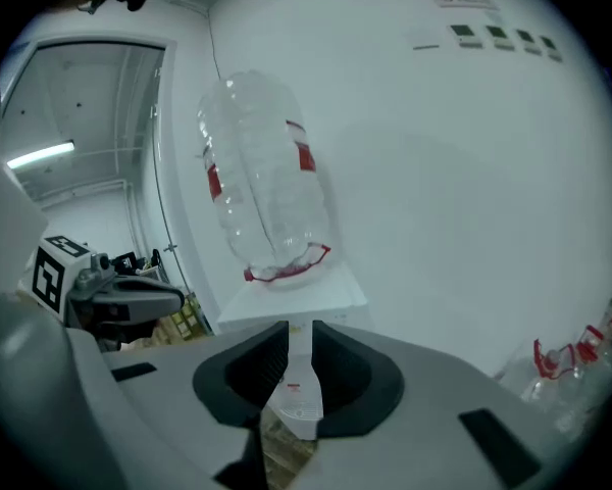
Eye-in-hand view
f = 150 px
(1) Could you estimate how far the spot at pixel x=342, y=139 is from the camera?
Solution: Its depth is about 40.1 centimetres.
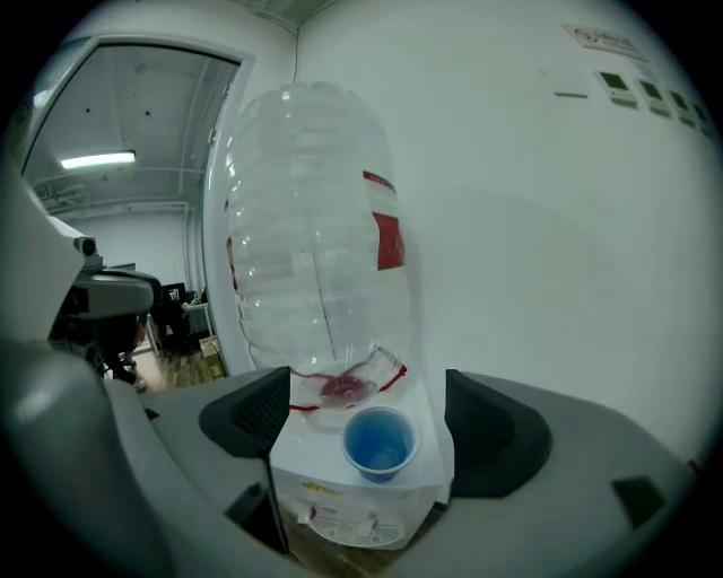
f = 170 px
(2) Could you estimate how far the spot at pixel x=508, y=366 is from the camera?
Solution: Its depth is about 26.5 centimetres.
